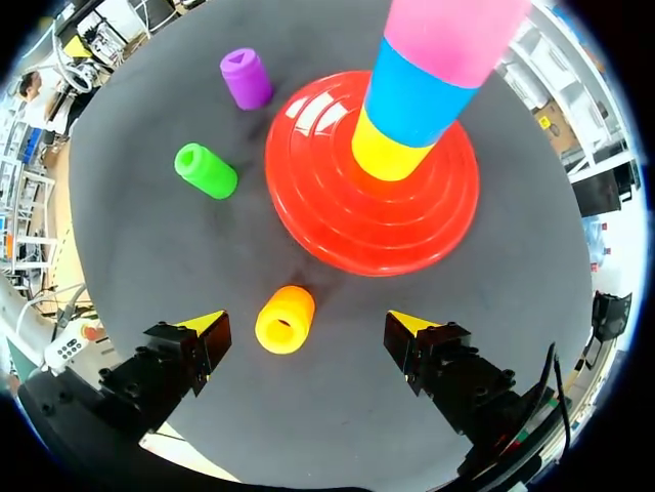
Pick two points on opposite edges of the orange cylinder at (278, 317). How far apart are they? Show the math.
Actual span ≈ 2.6 cm
Edge pixels: (260, 311), (310, 328)
Span in pixels = √((310 - 260)² + (328 - 311)²) = 53 px
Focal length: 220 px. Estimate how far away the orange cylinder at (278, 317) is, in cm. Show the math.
Distance = focal length × actual span / span in pixels = 220 × 2.6 / 53 = 10.8 cm
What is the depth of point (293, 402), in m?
0.144
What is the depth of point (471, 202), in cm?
12.4
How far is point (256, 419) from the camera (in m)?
0.144
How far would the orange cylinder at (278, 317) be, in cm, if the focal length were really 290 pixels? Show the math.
Distance = focal length × actual span / span in pixels = 290 × 2.6 / 53 = 14.2 cm
